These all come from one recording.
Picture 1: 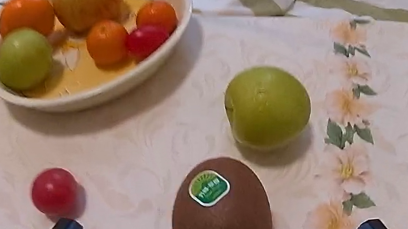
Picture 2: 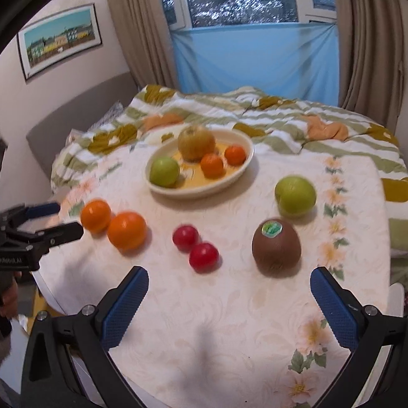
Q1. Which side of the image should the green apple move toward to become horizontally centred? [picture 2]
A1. left

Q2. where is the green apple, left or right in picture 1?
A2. right

